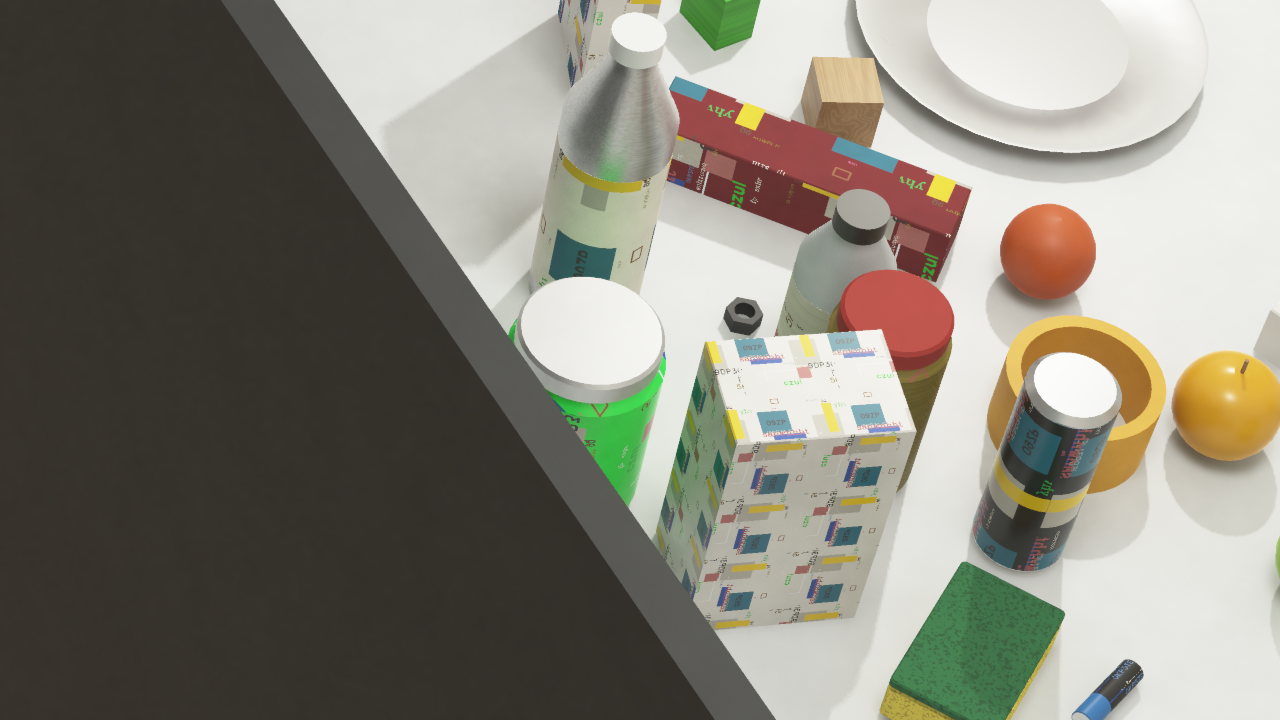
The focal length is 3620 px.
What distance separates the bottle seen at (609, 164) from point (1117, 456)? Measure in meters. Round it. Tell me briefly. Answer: Roughly 0.3 meters in a straight line.
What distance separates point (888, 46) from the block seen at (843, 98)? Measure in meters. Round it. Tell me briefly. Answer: Roughly 0.1 meters in a straight line.
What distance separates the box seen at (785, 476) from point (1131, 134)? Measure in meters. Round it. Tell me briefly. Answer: Roughly 0.5 meters in a straight line.
